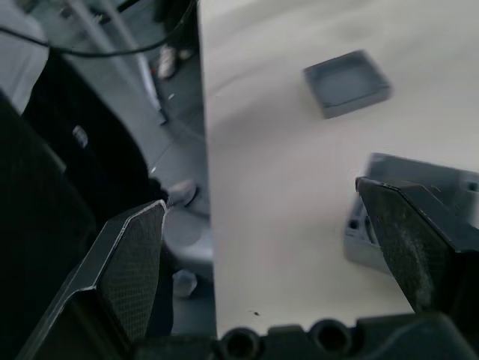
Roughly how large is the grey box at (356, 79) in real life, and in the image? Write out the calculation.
Actual size ≈ 7.8 cm
Opposite edges: (314, 94), (379, 72)
Apparent size = √((379 - 314)² + (94 - 72)²) = 69 px
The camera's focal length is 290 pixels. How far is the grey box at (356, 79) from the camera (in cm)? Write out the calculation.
Depth = focal length · actual size / apparent size = 290 · 7.8 / 69 = 32.8 cm
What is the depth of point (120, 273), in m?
0.069
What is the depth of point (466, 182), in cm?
17.7
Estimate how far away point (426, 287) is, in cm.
6.9
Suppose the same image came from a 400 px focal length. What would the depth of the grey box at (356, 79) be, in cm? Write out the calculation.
Depth = focal length · actual size / apparent size = 400 · 7.8 / 69 = 45.2 cm
